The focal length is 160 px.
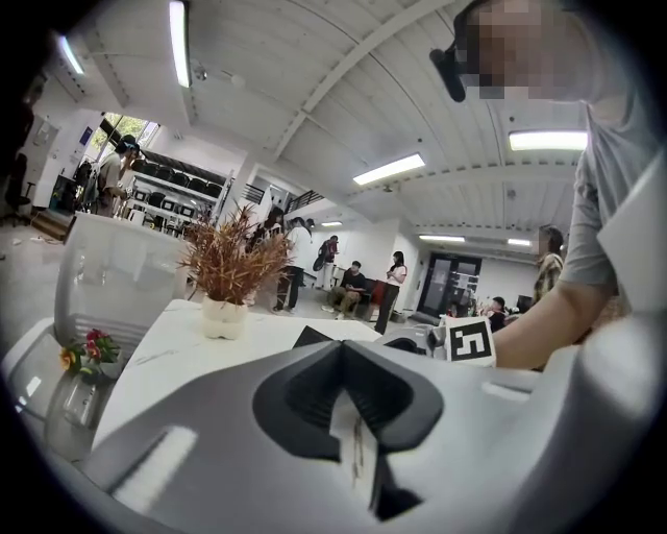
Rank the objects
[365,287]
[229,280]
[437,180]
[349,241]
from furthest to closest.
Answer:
[349,241], [365,287], [437,180], [229,280]

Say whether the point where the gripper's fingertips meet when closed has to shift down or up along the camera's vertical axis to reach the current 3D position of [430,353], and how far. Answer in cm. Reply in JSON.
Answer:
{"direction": "down", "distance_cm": 7.9}

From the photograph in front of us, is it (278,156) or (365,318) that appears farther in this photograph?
(365,318)

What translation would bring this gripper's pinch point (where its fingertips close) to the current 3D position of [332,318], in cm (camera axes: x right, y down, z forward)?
(-6.6, 97.9, 286.6)

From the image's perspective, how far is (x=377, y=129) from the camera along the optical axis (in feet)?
5.522

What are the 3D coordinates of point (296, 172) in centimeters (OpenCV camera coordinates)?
(-87.4, -206.7, 313.5)

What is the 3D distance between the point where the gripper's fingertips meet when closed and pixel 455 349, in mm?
171

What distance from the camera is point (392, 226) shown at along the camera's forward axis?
4.039 meters

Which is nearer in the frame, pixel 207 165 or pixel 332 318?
pixel 332 318

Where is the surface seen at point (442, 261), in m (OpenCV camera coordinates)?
(3.657, -0.156, 4.813)

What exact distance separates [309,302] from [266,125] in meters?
3.523

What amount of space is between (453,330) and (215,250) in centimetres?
39.7

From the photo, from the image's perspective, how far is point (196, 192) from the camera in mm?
1819

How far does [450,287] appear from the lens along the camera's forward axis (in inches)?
177.25

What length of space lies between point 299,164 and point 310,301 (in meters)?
3.059

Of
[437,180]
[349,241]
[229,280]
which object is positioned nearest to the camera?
[229,280]

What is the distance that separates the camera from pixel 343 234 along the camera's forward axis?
5.323 metres

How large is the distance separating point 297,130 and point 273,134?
528 millimetres

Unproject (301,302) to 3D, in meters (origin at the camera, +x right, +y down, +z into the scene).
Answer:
(-0.728, 0.792, 3.250)

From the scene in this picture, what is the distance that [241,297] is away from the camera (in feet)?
0.912

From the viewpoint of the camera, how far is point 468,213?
2666mm

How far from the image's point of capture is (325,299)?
4.041 metres

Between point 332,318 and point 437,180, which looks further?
point 332,318

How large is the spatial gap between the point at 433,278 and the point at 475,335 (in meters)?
5.768

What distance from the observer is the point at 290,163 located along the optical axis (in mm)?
3002

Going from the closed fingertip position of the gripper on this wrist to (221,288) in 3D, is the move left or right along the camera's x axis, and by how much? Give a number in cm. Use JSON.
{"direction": "left", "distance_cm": 21.2}

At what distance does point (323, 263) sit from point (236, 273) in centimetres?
392.9
